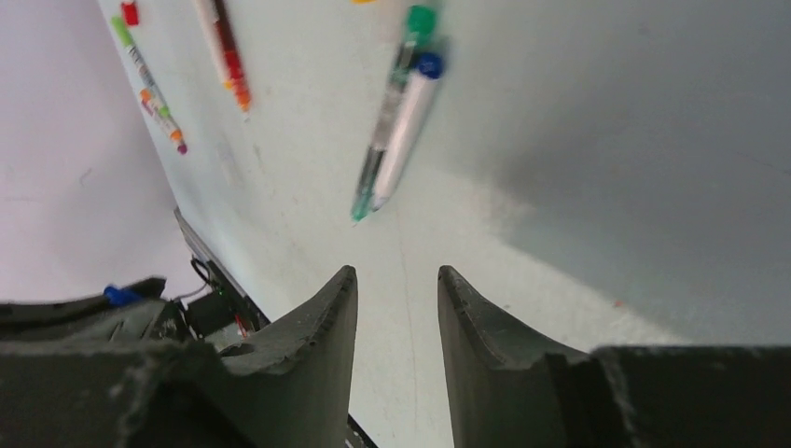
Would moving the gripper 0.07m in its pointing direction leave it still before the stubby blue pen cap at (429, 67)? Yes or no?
no
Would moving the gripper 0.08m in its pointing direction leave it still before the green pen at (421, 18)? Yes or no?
no
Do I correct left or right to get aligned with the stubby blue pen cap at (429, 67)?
Right, no doubt.
